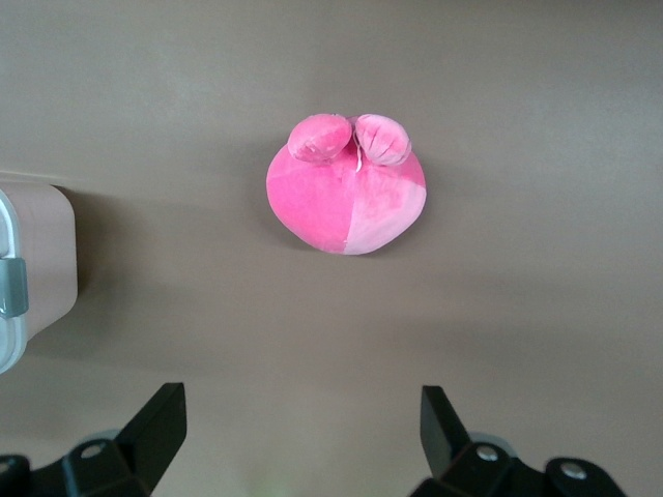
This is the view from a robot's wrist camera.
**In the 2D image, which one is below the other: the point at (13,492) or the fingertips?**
the point at (13,492)

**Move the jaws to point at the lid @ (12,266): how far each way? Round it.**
left 32 cm, up 1 cm

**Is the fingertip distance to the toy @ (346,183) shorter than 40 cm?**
yes

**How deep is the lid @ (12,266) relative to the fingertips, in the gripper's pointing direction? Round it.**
25 cm

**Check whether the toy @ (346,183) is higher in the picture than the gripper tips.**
yes

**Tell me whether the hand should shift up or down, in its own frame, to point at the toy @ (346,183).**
up

